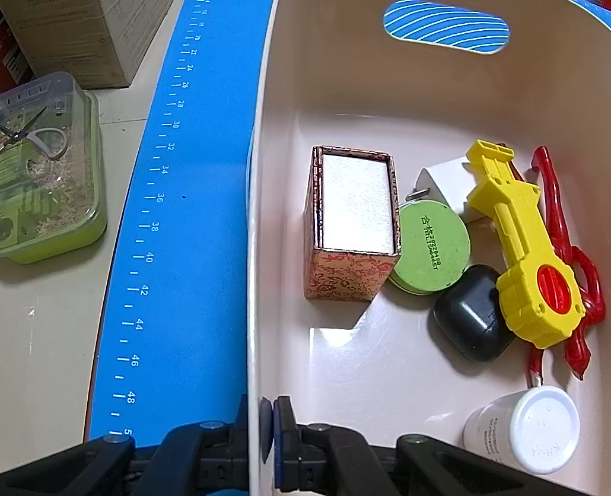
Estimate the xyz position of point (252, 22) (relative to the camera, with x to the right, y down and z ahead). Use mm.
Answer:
(-40, -191, 337)

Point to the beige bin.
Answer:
(260, 244)

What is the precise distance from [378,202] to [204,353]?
0.12 meters

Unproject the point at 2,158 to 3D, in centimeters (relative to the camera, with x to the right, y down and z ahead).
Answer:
(-49.4, -16.4, 60.2)

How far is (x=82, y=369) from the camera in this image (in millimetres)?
635

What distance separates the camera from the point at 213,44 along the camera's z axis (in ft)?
1.06

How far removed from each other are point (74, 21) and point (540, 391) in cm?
95.5

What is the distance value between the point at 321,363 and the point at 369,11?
19.6cm

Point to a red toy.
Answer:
(575, 268)

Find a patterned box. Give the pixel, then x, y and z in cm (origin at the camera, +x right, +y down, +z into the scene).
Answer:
(352, 223), at (2.0, -1.0, 18.5)

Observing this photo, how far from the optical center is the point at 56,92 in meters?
0.68

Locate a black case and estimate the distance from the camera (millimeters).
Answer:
(474, 321), 208 millimeters

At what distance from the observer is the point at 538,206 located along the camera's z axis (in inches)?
10.21

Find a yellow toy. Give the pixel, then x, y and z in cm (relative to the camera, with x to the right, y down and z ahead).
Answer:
(524, 244), at (11.2, -0.4, 20.8)

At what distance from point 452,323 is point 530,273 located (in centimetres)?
4.7

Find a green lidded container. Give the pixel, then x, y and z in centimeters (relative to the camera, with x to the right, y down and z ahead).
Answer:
(41, 173), at (-43.6, -13.6, 64.1)

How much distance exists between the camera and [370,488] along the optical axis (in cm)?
6.7

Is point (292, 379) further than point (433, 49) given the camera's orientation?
No

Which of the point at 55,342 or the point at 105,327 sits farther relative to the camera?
the point at 55,342

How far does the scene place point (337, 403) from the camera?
20.7 centimetres

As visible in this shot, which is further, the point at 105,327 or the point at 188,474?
the point at 105,327

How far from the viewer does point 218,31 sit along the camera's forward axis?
13.01 inches

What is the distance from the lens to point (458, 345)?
21.2 centimetres
